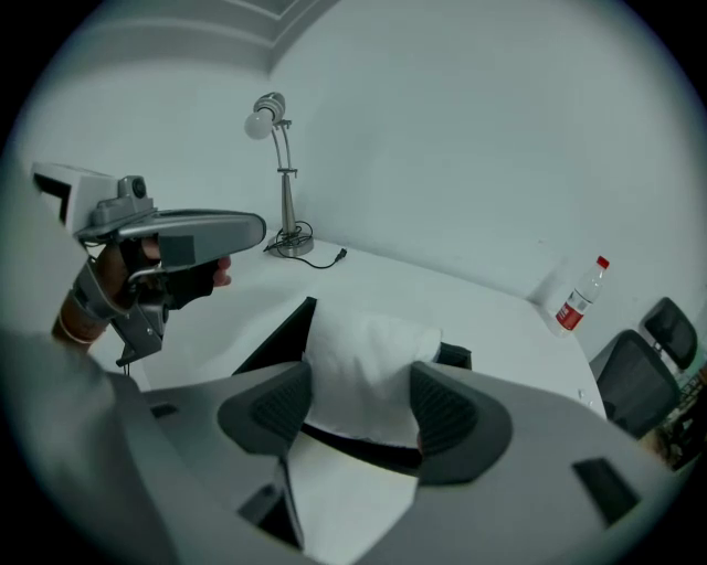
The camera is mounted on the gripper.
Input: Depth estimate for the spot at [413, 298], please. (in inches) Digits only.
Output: 14.6
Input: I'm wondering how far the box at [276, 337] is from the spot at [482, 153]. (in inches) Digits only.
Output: 21.1
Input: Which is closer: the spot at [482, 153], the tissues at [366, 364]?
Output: tissues at [366, 364]
